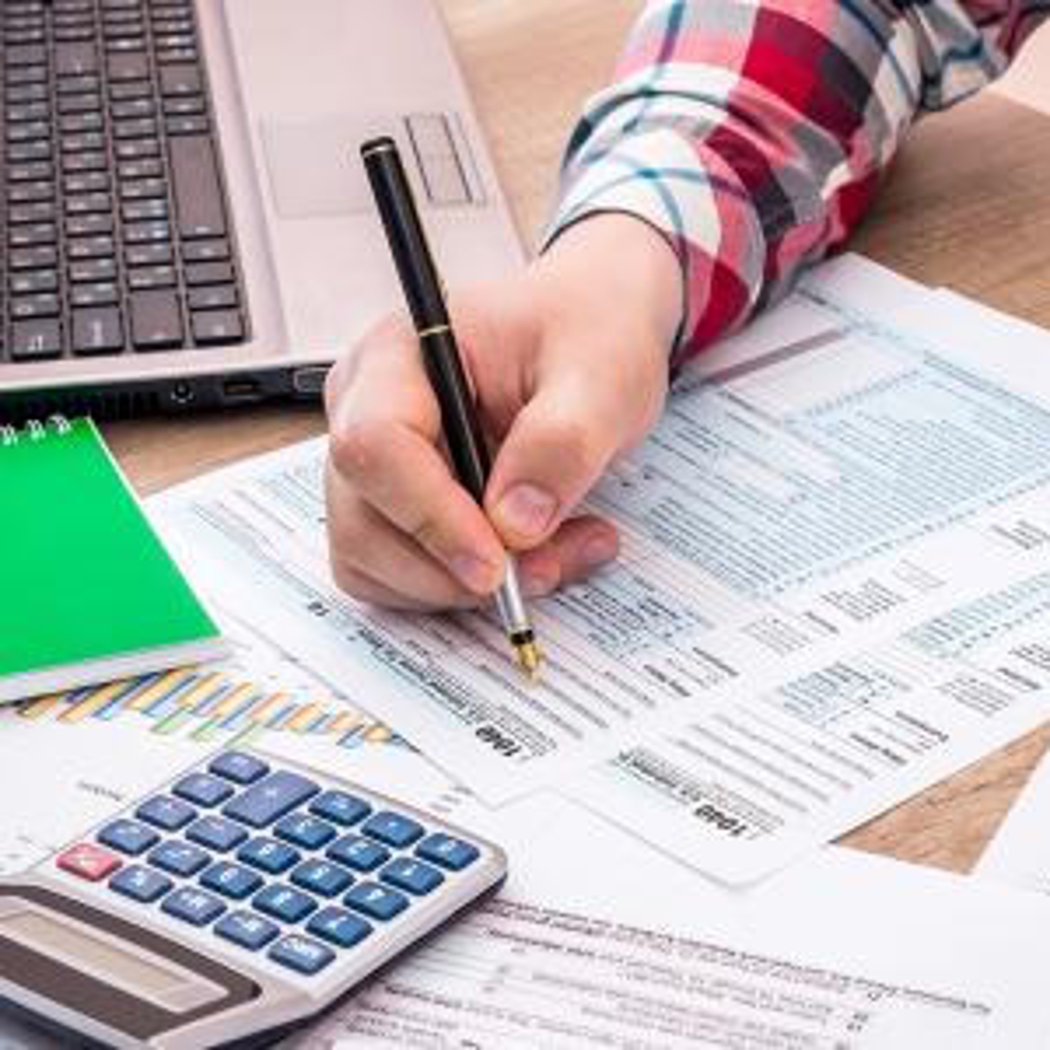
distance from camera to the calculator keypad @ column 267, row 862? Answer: roughly 0.798 meters
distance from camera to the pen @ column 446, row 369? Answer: roughly 0.897 meters
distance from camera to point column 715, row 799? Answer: roughly 0.832 meters
